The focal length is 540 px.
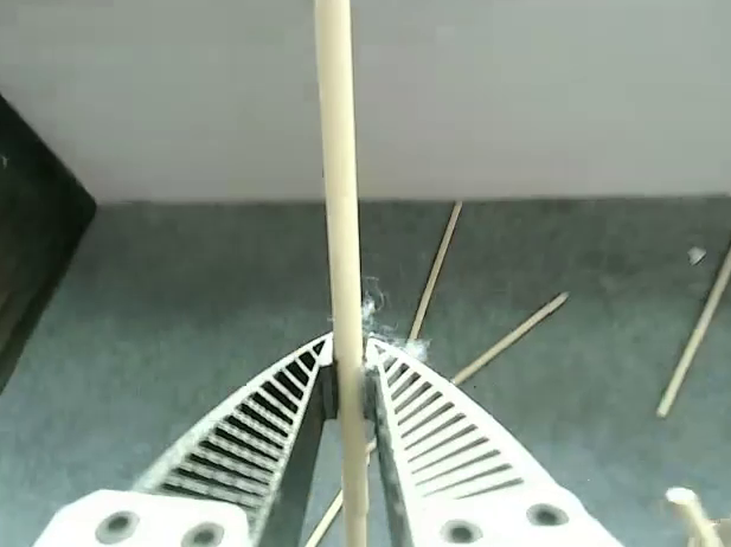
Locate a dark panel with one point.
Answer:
[18,274]

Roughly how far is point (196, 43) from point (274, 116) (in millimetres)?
83

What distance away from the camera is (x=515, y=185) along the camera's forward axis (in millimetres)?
489

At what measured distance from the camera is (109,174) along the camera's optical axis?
54.3 centimetres

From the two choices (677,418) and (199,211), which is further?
(199,211)

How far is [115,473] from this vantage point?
0.40 meters

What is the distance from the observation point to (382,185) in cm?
50.8

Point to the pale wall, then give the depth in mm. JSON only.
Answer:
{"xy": [513, 84], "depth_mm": 396}

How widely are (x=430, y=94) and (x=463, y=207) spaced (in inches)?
4.76

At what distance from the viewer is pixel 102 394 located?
0.44 m

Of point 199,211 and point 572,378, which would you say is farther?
point 199,211

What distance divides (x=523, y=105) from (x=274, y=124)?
20.3 cm

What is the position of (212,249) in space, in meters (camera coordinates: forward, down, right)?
(0.513, -0.023, -0.147)

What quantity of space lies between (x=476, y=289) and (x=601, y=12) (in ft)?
0.70

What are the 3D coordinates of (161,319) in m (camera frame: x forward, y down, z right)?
(0.474, 0.040, -0.180)

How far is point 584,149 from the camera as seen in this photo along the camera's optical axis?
0.44 metres

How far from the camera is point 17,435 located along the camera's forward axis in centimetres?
42.2

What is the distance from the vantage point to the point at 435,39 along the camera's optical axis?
37.1 centimetres
